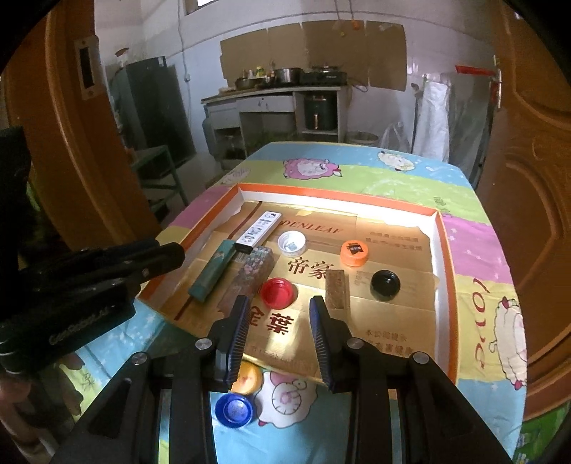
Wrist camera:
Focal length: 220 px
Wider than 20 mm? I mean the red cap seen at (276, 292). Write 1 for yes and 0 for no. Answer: 1
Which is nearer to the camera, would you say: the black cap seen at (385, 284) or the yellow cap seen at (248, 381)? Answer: The yellow cap
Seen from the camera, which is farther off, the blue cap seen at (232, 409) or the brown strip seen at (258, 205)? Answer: The brown strip
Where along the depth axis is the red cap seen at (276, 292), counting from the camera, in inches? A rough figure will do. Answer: 8 in
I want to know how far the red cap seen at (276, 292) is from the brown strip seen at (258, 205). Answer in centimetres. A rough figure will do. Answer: 17 cm
